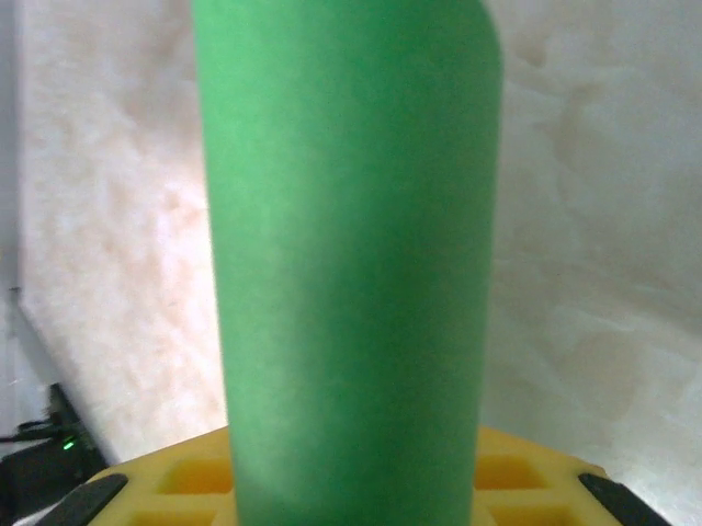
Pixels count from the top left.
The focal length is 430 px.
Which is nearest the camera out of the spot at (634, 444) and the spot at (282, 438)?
The spot at (282, 438)

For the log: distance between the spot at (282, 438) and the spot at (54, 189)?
About 497 mm

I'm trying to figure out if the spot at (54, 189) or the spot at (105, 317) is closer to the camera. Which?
The spot at (105, 317)

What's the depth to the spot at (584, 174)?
About 123 mm

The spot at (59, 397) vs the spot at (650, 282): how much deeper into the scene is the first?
About 358 mm

